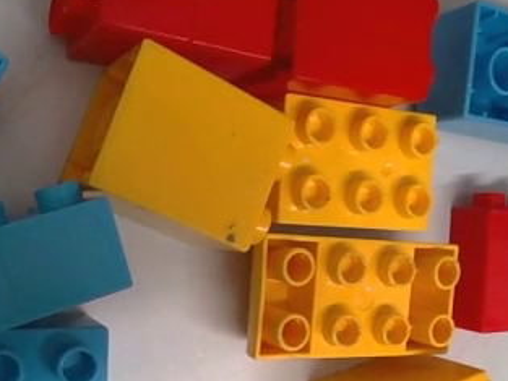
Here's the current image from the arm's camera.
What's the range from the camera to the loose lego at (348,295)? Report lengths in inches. 6.6 in
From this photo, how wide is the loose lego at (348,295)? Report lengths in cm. 3.2 cm
